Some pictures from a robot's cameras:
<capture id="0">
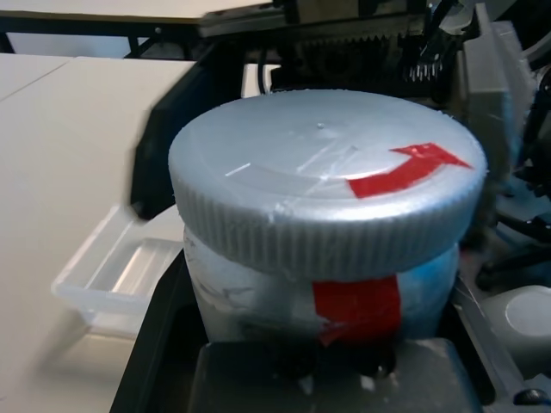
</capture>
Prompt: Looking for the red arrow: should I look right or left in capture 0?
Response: right

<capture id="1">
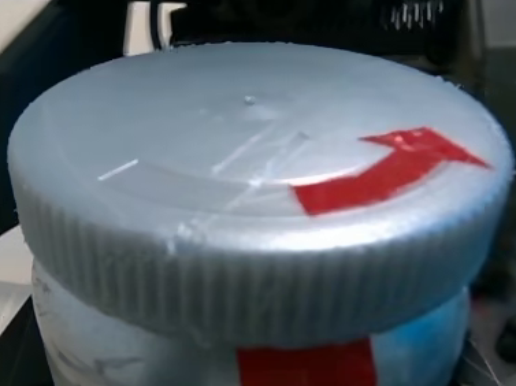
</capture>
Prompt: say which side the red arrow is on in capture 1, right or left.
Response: right

